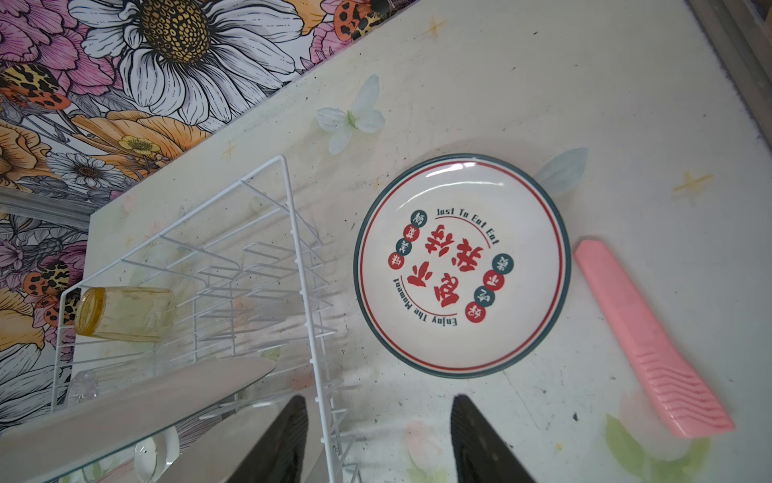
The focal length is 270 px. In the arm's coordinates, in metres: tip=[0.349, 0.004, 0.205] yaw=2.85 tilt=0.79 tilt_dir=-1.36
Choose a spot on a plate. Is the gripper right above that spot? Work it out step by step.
Plate: at (462, 257)
Spot straight below the gripper: (459, 350)
Gap right in the picture ≈ 0.008 m
Gap up in the picture ≈ 0.082 m
Picture right, in the arm's axes = (cos(yaw), sin(yaw)) = (cos(2.85), sin(2.85)) = (-0.958, 0.287)
Picture up, in the arm's axes = (-sin(yaw), cos(yaw)) = (-0.287, -0.958)
Move = gap right * picture right + gap up * picture up = 0.008 * (-0.958, 0.287) + 0.082 * (-0.287, -0.958) = (-0.031, -0.076) m
Target = tip + move = (0.349, 0.004) + (-0.031, -0.076) = (0.318, -0.072) m
Distance to move = sqrt((-0.031)^2 + (-0.076)^2) = 0.082 m
Lined up (within 0.02 m)? 0.082 >= 0.02, so no
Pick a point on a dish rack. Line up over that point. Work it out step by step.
Dish rack: at (237, 259)
Spot straight below the gripper: (459, 350)
Gap right in the picture ≈ -0.335 m
Gap up in the picture ≈ 0.114 m
Picture right, in the arm's axes = (cos(yaw), sin(yaw)) = (cos(2.85), sin(2.85)) = (-0.958, 0.287)
Picture up, in the arm's axes = (-sin(yaw), cos(yaw)) = (-0.287, -0.958)
Move = gap right * picture right + gap up * picture up = -0.335 * (-0.958, 0.287) + 0.114 * (-0.287, -0.958) = (0.288, -0.205) m
Target = tip + move = (0.349, 0.004) + (0.288, -0.205) = (0.637, -0.201) m
Distance to move = sqrt(0.288^2 + (-0.205)^2) = 0.354 m
Already lined up (within 0.02 m)? 0.354 >= 0.02, so no
